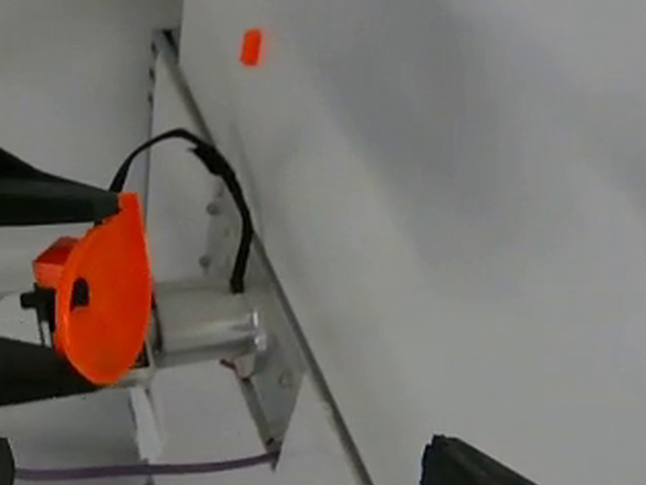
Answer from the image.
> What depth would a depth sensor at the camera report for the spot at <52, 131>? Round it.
approximately 34 inches
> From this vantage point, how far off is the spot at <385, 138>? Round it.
approximately 16 inches
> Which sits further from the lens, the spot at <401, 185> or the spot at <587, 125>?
the spot at <401, 185>
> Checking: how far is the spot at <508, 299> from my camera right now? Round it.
approximately 13 inches
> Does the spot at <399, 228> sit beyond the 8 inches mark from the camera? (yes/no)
yes
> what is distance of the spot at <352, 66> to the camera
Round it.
approximately 17 inches
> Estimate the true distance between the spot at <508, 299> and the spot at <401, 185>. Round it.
approximately 4 inches
